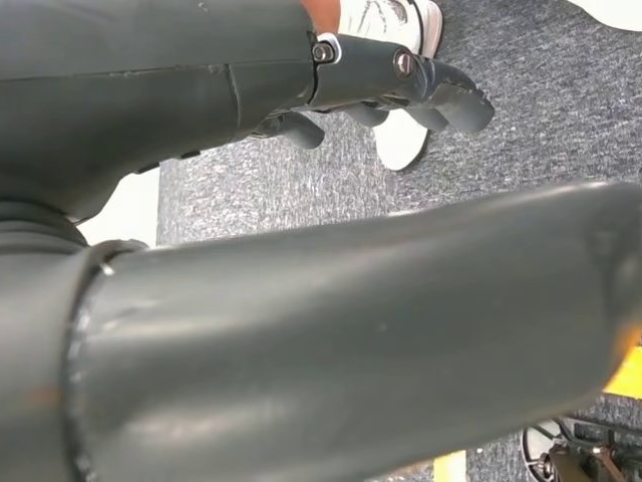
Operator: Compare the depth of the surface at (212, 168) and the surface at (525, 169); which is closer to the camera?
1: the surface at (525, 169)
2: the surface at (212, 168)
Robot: 1
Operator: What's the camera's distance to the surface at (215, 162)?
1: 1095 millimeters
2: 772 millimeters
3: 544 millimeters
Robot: 1
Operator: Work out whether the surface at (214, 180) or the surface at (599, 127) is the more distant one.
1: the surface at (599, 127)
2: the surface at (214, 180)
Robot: 2
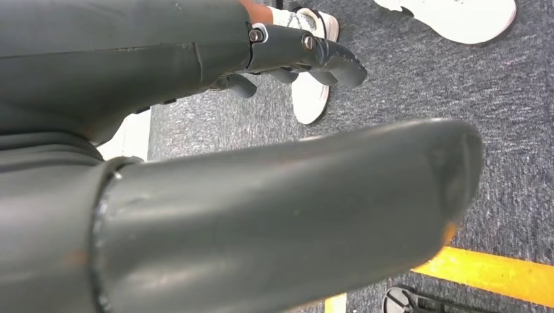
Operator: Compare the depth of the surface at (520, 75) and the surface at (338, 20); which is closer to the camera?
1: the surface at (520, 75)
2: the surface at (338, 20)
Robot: 1
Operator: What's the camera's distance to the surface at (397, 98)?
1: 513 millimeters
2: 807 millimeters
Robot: 1
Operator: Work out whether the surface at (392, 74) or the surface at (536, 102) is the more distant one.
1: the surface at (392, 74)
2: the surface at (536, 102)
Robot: 1
